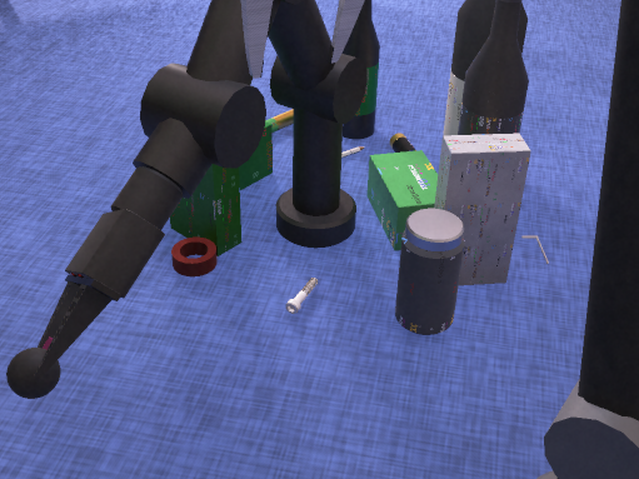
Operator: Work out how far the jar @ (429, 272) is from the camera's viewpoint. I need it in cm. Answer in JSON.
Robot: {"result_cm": 80.3}
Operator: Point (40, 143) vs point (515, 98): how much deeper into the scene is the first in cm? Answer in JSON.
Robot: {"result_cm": 23.6}
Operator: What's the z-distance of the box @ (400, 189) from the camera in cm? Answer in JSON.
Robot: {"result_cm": 97.2}
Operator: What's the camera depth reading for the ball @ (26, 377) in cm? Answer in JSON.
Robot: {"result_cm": 64.3}
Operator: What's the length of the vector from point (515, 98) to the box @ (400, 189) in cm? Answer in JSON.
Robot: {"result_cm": 17.4}
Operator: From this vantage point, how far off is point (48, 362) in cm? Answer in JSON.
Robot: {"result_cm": 63.8}
